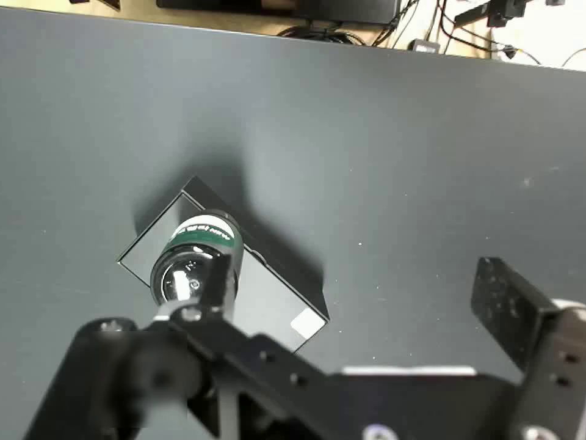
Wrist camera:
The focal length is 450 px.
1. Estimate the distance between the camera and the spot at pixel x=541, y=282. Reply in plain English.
In this image, the depth of the spot at pixel x=541, y=282 is roughly 21.4 inches.
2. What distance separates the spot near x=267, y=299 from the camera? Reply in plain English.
The spot near x=267, y=299 appears at a camera distance of 17.8 inches.
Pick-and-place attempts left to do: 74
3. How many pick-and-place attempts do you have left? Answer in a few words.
74 attempts
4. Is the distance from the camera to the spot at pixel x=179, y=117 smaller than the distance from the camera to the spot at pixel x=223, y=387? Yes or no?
No.
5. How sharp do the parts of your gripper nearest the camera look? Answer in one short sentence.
The nearest parts of the gripper look blurry and out of focus.
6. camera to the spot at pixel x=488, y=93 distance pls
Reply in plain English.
The camera's distance to the spot at pixel x=488, y=93 comes out to 18.9 inches.
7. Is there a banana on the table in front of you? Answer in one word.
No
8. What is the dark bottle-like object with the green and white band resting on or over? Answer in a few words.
A box with a grey top
